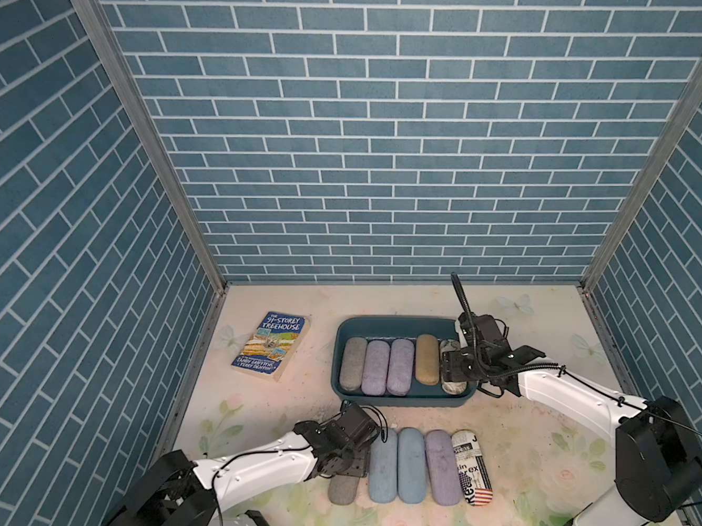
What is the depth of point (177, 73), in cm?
80.8
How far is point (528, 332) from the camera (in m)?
1.125
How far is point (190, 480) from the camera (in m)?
0.462
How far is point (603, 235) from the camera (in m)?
1.142
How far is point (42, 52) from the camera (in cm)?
62.2
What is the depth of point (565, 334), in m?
1.116
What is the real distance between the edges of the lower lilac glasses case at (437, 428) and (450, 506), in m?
0.163
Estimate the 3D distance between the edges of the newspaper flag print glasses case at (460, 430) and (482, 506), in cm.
15.9
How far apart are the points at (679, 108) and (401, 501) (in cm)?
104.5
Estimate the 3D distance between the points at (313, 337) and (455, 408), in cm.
44.2
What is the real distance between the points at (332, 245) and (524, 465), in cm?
78.3
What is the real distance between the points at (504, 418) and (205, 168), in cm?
96.8
